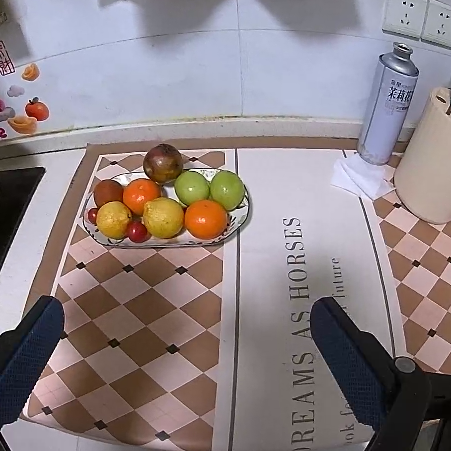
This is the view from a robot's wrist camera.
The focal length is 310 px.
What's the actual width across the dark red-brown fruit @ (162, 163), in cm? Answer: about 6.5 cm
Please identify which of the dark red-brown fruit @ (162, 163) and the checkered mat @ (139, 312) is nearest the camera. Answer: the checkered mat
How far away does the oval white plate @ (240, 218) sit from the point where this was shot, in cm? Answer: about 47.0 cm
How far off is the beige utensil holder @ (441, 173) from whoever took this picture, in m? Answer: about 0.362 m
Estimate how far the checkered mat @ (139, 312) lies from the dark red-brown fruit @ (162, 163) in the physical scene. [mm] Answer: about 231 mm
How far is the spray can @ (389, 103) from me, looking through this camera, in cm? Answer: about 42.4 cm
